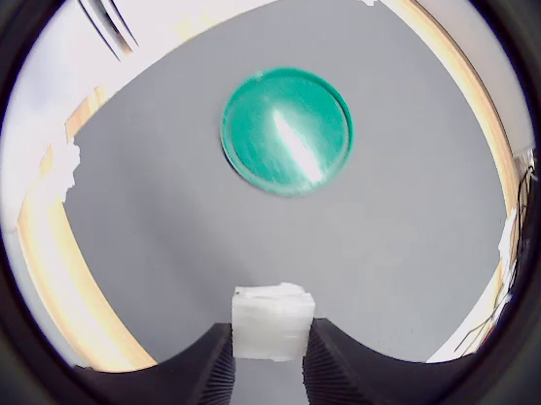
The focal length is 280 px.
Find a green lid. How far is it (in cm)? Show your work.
Position in the image: (287, 133)
Opposite edges: (228, 102), (345, 160)
Span in the image = √((345 − 228)² + (160 − 102)²) = 131 px
Actual span ≈ 8.6 cm
Depth = focal length × actual span / span in the image = 280 × 8.6 / 131 = 18.4 cm
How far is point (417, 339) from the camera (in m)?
0.15
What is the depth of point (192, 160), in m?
0.18
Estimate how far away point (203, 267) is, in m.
0.17
